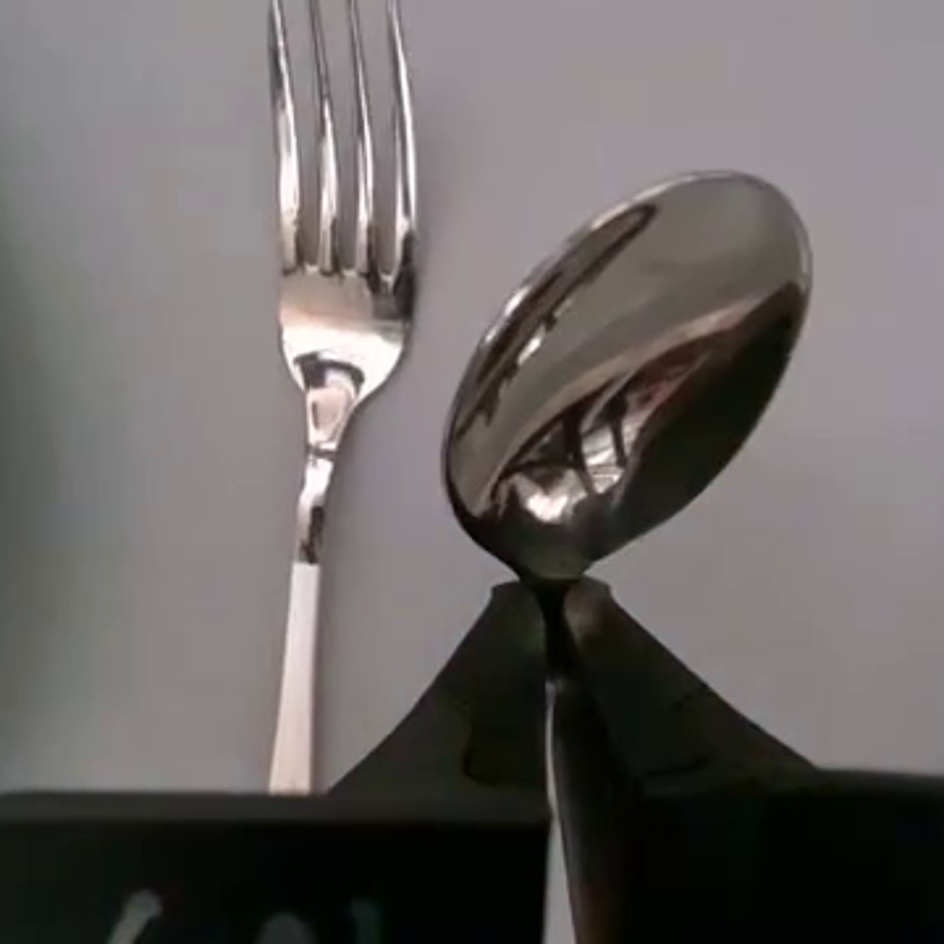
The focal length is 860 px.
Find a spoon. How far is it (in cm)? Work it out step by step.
Position in the image: (630, 355)
Endpoints: (465, 529), (794, 212)
Span in the image = √((794 - 465)² + (529 - 212)²) = 457 px
Actual span ≈ 5.2 cm
Distance from the camera = focal length × actual span / span in the image = 860 × 5.2 / 457 = 9.8 cm
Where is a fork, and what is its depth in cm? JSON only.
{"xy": [350, 284], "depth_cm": 15.6}
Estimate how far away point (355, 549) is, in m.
0.164
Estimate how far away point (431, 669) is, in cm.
16.4
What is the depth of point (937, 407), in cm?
14.3
